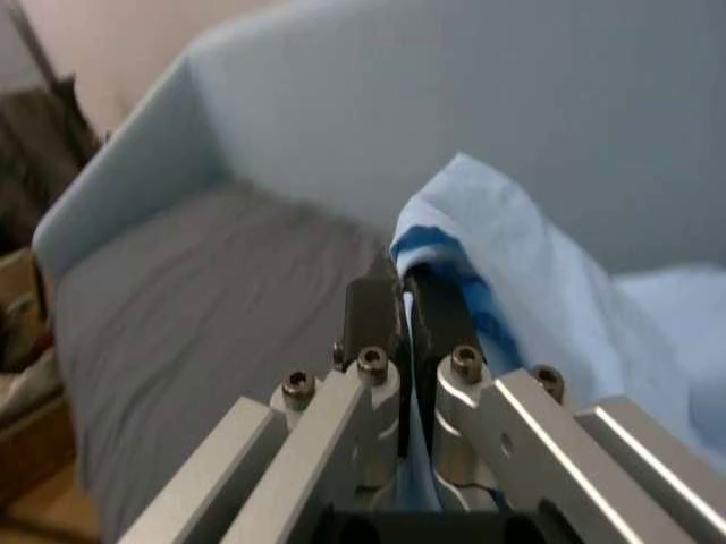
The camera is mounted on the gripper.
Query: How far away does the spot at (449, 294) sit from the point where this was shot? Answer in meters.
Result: Somewhere near 0.124 meters.
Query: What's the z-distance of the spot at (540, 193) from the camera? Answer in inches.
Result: It's about 20.6 inches away.
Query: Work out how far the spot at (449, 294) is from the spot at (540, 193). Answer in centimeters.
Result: The distance is about 46.8 centimeters.
